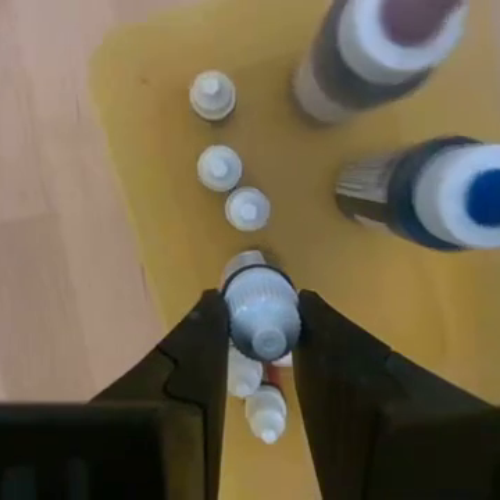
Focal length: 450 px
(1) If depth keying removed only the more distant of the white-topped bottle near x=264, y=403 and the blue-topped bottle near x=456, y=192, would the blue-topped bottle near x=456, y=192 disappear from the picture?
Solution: no
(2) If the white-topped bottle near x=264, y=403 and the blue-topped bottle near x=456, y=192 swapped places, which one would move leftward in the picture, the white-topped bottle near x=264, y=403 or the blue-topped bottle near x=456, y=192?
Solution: the blue-topped bottle
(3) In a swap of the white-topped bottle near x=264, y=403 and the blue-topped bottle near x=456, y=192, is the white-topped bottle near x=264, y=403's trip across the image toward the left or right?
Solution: right
